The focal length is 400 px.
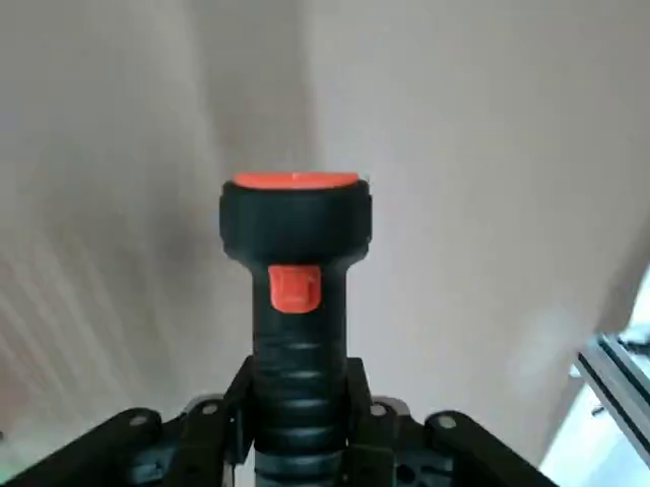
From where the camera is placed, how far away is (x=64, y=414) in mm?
448

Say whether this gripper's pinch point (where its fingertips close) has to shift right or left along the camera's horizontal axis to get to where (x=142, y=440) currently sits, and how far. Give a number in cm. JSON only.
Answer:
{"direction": "left", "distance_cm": 3.8}

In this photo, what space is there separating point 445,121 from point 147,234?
0.261 meters

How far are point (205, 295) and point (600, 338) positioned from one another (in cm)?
42.0

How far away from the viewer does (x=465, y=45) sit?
270 millimetres

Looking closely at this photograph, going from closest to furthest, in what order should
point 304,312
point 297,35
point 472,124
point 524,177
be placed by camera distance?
point 304,312 < point 297,35 < point 472,124 < point 524,177

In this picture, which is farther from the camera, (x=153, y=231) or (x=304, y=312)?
(x=153, y=231)

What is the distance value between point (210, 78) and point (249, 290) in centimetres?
18.8

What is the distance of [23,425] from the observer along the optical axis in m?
0.454

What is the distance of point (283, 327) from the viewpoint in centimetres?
12.5

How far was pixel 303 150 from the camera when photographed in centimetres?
30.4

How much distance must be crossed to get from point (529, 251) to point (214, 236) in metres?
0.286

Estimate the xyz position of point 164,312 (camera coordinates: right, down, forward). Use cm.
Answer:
(-15.8, 6.2, 38.2)

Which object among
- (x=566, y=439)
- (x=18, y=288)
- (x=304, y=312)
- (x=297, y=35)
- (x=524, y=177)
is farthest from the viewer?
(x=566, y=439)

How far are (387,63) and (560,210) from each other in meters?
0.201

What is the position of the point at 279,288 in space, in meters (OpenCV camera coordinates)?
(-0.014, 0.012, 0.121)

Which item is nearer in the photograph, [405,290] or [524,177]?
[524,177]

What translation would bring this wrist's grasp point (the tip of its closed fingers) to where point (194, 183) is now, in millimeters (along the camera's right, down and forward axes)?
(-97, -103, 158)

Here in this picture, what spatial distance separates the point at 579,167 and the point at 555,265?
0.097 metres

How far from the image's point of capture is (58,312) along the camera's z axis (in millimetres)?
376

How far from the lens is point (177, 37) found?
0.258 metres

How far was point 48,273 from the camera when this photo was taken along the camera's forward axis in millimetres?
352

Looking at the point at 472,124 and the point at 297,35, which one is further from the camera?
the point at 472,124

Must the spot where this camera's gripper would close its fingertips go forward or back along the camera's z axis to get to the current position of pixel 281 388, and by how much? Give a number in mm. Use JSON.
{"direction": "back", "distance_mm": 29}

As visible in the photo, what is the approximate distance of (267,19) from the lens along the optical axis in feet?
0.839

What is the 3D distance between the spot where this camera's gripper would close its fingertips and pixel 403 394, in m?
0.334

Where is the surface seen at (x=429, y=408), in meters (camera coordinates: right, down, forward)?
(0.123, 0.191, 0.470)
